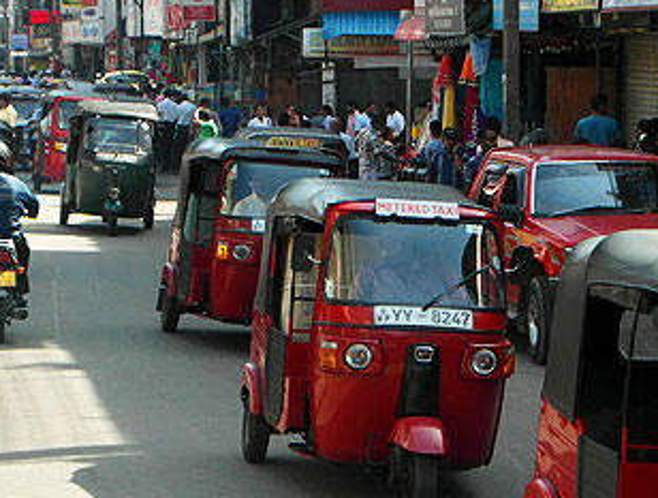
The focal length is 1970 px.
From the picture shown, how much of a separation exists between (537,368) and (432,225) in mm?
6054

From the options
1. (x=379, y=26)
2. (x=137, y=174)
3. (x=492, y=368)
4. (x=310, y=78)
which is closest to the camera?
(x=492, y=368)

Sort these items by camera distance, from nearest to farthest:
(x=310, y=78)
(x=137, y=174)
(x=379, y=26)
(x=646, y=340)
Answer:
1. (x=646, y=340)
2. (x=137, y=174)
3. (x=379, y=26)
4. (x=310, y=78)

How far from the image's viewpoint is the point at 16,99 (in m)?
47.6

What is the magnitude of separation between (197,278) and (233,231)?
684 millimetres

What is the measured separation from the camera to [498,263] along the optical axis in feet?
40.5

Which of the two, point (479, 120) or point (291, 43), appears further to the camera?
point (291, 43)

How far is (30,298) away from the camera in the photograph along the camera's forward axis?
2277 cm

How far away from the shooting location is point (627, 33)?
29.4 metres

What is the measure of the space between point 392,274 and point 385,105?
32943 mm

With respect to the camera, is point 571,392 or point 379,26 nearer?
point 571,392

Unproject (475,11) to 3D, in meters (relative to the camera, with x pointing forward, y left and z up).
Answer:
(31.76, -2.37, 3.83)

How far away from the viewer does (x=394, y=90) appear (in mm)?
46019

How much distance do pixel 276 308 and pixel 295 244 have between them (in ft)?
1.65

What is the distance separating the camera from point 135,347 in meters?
19.0

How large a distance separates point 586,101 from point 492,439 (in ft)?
69.8

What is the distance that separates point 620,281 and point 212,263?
34.5 feet

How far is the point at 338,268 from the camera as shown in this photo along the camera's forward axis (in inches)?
474

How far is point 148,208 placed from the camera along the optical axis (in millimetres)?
31091

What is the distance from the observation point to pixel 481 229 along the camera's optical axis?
40.5ft

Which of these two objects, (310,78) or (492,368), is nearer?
(492,368)

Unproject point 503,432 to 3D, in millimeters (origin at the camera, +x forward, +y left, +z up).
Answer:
(14829, -1307, -1378)

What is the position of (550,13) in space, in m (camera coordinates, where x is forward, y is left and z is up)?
(29.65, -3.34, 3.55)
